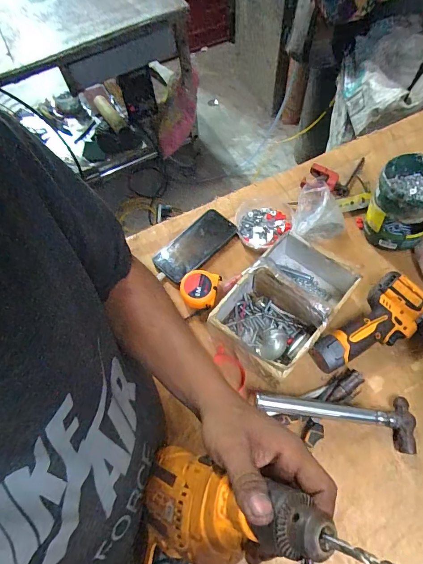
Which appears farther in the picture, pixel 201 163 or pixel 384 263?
pixel 201 163

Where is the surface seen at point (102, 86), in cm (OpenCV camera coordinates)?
(-47.2, -84.3, 150.1)

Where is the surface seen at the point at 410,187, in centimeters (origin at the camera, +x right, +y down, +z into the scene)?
(34.7, -16.5, 60.5)

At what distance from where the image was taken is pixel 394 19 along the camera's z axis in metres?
1.00

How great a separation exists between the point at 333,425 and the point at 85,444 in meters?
0.38

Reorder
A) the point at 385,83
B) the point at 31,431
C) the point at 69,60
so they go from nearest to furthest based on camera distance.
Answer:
1. the point at 31,431
2. the point at 385,83
3. the point at 69,60

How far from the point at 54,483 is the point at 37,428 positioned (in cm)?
4.7

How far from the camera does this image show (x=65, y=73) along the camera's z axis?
111.0cm

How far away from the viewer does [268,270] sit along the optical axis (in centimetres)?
54.7

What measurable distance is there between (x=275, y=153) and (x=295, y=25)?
21.71 inches

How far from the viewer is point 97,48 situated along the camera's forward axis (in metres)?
1.03

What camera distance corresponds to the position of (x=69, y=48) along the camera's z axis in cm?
104.9

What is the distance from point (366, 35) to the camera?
3.526 feet

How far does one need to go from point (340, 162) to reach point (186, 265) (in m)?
0.40

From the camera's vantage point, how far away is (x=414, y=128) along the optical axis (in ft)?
2.47

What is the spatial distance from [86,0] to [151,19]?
25.3 cm

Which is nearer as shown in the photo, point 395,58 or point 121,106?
point 395,58

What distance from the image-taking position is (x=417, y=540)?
459mm

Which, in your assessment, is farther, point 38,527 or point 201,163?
point 201,163

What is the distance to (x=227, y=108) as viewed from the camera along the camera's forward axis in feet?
6.09

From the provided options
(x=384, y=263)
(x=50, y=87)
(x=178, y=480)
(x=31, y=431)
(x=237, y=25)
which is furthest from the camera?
(x=237, y=25)

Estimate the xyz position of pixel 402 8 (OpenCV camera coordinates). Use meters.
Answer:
(0.525, -0.753, 0.955)

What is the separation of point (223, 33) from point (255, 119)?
53.3 cm
